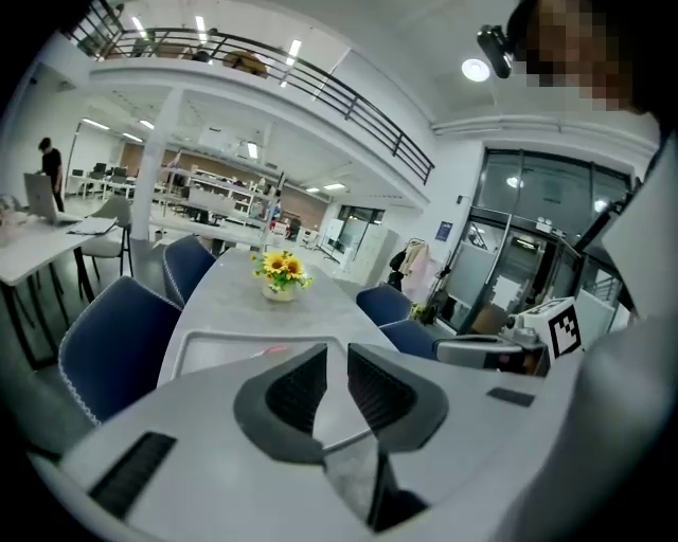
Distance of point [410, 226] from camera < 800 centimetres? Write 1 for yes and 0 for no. 1
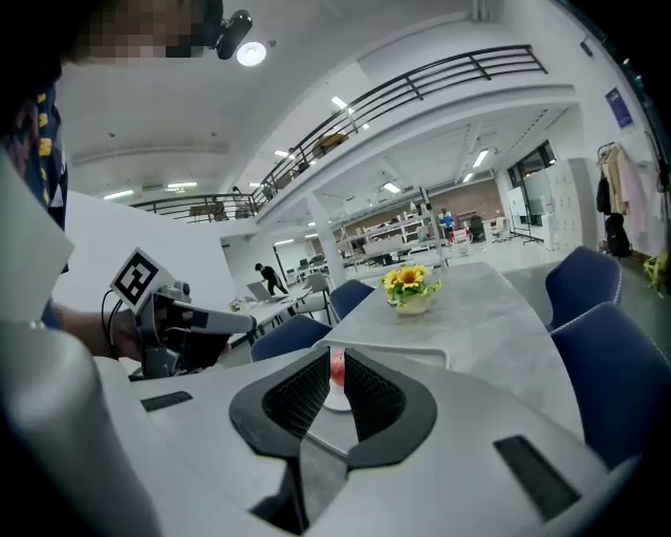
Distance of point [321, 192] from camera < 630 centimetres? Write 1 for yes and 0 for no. 1
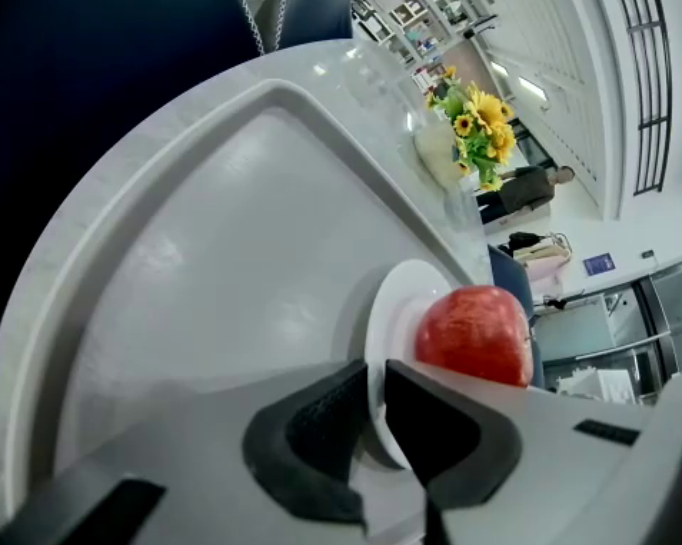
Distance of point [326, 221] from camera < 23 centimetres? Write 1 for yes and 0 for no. 1
